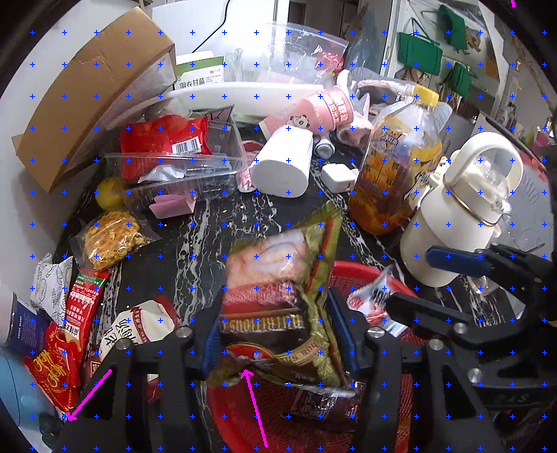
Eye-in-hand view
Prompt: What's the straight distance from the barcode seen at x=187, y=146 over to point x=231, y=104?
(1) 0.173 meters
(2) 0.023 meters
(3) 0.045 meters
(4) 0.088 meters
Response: 1

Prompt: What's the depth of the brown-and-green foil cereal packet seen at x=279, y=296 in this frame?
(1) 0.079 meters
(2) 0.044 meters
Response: 1

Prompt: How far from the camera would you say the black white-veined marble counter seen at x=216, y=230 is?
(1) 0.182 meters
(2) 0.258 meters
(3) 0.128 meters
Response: 2

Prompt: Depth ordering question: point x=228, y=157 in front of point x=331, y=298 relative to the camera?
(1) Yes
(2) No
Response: 2

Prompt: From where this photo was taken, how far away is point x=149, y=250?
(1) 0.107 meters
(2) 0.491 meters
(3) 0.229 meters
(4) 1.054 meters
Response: 3

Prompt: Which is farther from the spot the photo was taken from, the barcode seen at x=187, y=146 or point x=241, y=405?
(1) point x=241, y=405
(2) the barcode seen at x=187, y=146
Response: 2

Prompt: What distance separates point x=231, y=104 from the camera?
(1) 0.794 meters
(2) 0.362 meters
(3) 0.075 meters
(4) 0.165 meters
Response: 2

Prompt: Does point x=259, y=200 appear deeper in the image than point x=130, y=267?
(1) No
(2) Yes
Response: 2

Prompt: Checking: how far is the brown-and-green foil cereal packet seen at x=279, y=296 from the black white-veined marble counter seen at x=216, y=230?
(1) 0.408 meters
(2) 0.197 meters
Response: 2

